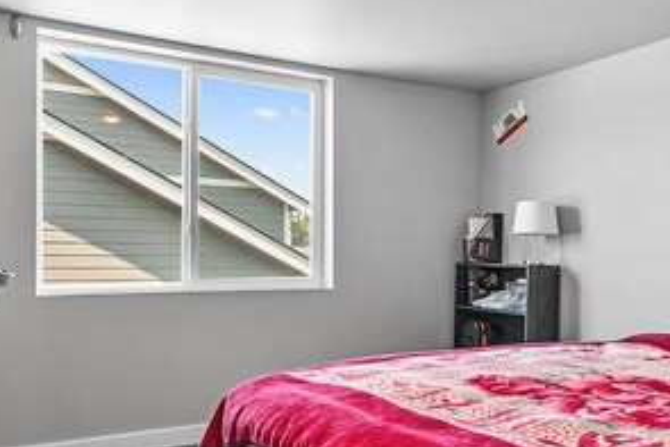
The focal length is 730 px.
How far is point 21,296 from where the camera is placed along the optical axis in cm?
393

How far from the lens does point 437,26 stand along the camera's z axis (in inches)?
156

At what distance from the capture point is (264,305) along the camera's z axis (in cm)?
466

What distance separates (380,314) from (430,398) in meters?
2.77

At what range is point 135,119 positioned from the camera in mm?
4539

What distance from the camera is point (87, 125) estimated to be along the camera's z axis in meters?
4.44

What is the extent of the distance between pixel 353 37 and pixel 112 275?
1.99 m

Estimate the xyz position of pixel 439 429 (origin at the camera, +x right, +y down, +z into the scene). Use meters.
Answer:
(0.28, 0.56, 1.93)

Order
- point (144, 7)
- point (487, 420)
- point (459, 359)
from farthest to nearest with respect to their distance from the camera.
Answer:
1. point (144, 7)
2. point (459, 359)
3. point (487, 420)

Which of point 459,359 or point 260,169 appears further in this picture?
point 260,169

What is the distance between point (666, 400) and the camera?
2233 millimetres

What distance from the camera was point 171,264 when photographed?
457 cm

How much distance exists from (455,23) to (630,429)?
2.63 meters

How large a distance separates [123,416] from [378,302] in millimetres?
1824

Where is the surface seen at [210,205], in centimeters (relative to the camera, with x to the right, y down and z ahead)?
(-78, -11, 468)

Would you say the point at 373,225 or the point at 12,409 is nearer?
the point at 12,409

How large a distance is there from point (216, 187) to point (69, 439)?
1.72 meters

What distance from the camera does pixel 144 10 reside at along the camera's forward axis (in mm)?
3845

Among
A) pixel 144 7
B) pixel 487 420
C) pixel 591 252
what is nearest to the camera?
pixel 487 420

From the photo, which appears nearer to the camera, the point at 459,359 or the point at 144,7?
the point at 459,359

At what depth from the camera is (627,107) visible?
170 inches

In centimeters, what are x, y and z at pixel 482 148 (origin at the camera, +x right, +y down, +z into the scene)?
(113, -56, 550)

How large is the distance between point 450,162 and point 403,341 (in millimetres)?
1371
